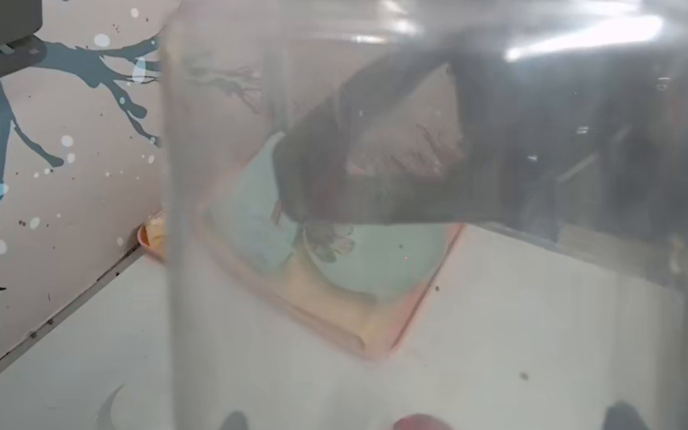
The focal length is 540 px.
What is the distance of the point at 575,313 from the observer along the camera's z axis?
4.7 centimetres

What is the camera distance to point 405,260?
47 millimetres

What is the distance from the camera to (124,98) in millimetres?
702

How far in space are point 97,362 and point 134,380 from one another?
5.1cm

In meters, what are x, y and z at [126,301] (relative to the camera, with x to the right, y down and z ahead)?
(-0.248, 0.087, 0.693)

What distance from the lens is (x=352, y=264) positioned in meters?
0.047

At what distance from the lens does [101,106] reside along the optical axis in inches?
26.73

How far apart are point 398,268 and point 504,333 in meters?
0.010

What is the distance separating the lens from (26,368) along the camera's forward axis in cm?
62.6

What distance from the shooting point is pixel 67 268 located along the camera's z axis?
2.328ft

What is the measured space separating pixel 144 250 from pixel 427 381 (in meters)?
0.755

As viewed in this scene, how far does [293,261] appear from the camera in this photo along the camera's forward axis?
49 mm

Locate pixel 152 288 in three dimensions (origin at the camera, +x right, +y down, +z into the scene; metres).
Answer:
(-0.224, 0.076, 0.706)

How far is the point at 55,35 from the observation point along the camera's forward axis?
0.602 m

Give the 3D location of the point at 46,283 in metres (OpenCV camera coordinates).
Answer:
(-0.337, 0.066, 0.691)

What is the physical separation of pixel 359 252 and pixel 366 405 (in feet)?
0.038
